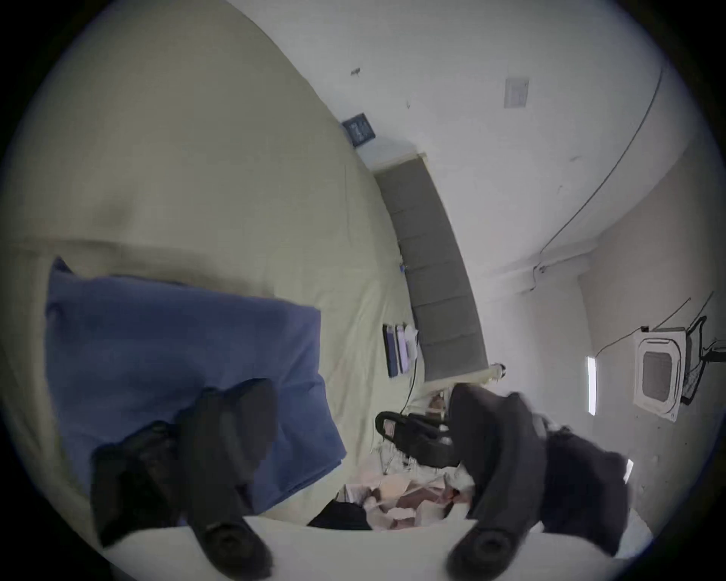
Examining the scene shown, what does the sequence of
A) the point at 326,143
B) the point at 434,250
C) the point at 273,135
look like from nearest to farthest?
the point at 273,135 < the point at 326,143 < the point at 434,250

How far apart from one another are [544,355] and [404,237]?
5.229 meters

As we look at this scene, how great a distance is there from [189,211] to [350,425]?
359mm

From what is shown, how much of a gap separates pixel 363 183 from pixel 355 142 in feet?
1.346

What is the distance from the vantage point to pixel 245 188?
8.34 inches

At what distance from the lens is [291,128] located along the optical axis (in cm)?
34.0

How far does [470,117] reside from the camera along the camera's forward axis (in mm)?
823

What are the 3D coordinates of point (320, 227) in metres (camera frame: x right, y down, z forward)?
(-0.078, -0.116, 0.372)

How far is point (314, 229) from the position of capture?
1.157 ft

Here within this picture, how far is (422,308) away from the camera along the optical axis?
2.898 feet

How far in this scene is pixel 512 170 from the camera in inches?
49.25

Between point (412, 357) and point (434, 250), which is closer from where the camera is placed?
point (412, 357)

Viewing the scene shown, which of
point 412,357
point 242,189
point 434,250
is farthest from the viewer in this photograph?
point 434,250

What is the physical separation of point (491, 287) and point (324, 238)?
528.7cm

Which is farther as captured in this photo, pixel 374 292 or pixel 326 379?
pixel 374 292

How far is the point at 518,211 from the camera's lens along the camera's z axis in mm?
1887

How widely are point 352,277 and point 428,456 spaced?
0.360 metres

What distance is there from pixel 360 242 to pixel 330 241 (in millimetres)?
175

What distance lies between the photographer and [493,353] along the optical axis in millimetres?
4249

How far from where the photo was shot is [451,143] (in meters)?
1.024

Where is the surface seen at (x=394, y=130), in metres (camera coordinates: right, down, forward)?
(0.162, -0.846, 0.917)

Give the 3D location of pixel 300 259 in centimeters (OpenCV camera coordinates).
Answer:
(-9.0, -4.5, 29.5)

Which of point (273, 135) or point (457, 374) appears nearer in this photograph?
point (273, 135)
